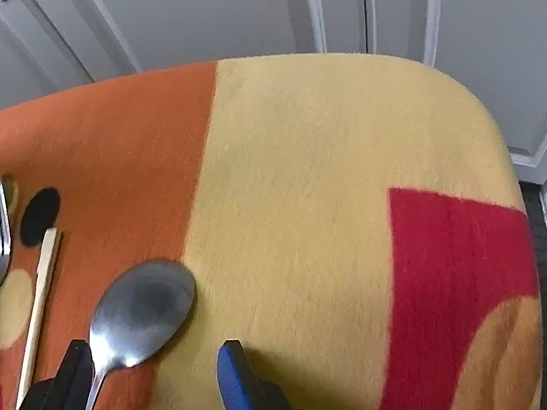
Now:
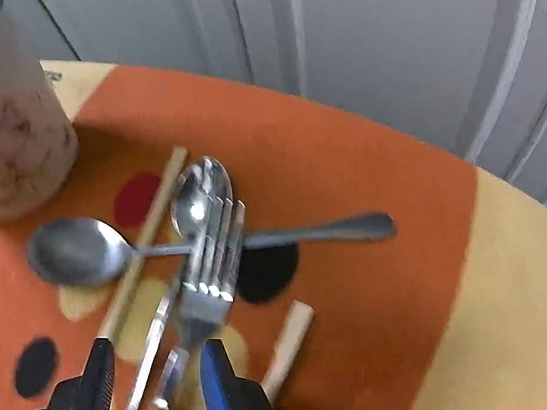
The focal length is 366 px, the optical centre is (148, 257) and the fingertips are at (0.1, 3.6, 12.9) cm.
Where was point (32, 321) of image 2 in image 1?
out of view
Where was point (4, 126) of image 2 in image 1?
out of view
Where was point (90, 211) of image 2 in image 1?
out of view
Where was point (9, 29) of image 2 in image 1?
out of view
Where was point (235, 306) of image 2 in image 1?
[16, 253]
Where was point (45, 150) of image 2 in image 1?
out of view
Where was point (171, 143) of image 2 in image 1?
out of view
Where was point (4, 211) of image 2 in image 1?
out of view
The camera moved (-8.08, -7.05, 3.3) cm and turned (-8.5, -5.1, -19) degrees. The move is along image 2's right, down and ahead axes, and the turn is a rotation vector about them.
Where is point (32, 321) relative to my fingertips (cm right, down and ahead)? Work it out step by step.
Match in image 1: out of view, so can't triangulate
Depth ≈ 19.1 cm
Right of the camera ≈ -6.4 cm
Down from the camera ≈ 3.5 cm
From the fingertips = (right, down, depth) − fingertips = (-6.4, 3.5, 19.1) − (0.1, 3.6, 12.9) = (-6.5, -0.1, 6.2) cm
Between the fingers? no
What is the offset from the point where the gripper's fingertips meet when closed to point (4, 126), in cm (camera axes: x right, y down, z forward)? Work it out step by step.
Match in image 1: out of view, so can't triangulate
Depth ≈ 16.5 cm
Right of the camera ≈ -7.3 cm
Down from the camera ≈ -6.6 cm
From the fingertips = (right, down, depth) − fingertips = (-7.3, -6.6, 16.5) − (0.1, 3.6, 12.9) = (-7.4, -10.2, 3.6) cm
Between the fingers? no
